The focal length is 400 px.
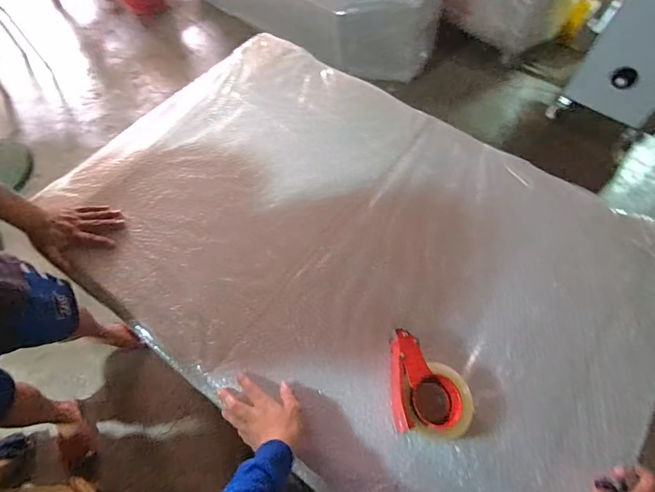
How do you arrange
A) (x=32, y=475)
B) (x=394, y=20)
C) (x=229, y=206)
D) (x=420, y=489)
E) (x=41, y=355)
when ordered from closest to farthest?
(x=420, y=489), (x=229, y=206), (x=32, y=475), (x=41, y=355), (x=394, y=20)

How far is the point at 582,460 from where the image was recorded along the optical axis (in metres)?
0.602

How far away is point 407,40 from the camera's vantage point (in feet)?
6.778

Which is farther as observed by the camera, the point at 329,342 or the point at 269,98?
the point at 269,98

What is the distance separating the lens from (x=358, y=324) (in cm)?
73.1

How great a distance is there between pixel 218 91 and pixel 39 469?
133.1 centimetres

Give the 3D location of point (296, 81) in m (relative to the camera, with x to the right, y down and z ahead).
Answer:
(-0.080, -0.430, 1.035)

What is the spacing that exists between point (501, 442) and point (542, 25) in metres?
2.247

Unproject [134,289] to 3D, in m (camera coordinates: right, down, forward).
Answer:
(-0.367, 0.083, 0.753)

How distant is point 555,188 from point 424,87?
1.676 metres

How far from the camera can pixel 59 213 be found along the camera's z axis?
79.2 cm

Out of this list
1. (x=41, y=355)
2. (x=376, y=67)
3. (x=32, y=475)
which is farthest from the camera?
(x=376, y=67)

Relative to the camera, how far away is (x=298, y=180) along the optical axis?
87.8 cm

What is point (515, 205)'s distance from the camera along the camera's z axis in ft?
2.747

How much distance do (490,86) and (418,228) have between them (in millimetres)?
1878

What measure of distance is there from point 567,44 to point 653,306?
72.88 inches

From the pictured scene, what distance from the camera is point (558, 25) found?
2.122 m

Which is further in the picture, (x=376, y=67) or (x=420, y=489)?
(x=376, y=67)

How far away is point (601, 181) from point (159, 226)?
2.123 meters

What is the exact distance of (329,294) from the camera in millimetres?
760

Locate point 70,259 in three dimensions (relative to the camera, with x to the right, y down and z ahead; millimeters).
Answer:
(-516, 27, 793)

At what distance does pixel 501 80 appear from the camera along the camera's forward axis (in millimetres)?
2270
